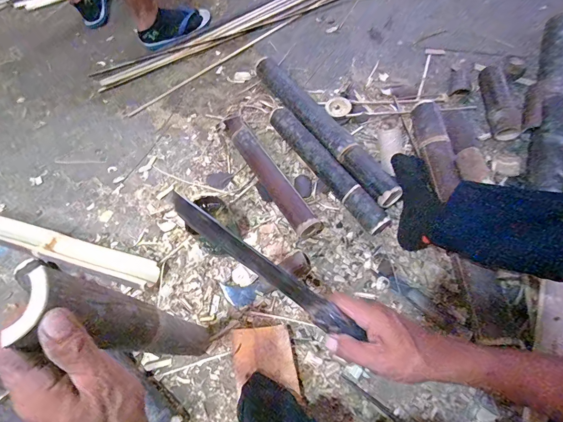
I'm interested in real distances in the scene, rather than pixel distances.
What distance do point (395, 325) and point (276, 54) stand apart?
989 millimetres

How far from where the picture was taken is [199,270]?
0.742 m

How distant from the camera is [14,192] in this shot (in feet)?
2.785

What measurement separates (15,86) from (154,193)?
0.696 m

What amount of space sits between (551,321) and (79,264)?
982mm

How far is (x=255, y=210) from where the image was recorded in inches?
31.57

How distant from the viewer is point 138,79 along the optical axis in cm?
102.3

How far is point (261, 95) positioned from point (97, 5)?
747mm

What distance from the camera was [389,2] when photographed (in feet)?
3.989

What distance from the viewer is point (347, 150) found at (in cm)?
80.7

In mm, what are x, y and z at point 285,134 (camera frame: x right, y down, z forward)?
(10, -204, 858)

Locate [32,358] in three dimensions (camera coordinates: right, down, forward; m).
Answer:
(-0.170, 0.100, 0.215)

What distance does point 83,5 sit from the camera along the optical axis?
1124 millimetres

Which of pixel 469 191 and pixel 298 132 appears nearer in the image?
pixel 469 191

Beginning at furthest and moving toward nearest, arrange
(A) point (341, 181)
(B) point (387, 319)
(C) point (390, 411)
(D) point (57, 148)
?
(D) point (57, 148) → (A) point (341, 181) → (C) point (390, 411) → (B) point (387, 319)

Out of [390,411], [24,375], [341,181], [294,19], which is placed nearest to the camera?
[24,375]

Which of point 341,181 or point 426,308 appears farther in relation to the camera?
point 341,181

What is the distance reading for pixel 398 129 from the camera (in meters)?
0.892

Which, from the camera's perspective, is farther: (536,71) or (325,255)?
(536,71)

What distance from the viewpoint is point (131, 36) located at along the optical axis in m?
1.114

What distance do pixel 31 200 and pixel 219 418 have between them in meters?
0.723

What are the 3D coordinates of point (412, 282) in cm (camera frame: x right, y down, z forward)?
(28.0, 15.3, 71.7)

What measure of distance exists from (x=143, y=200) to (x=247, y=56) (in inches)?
24.61
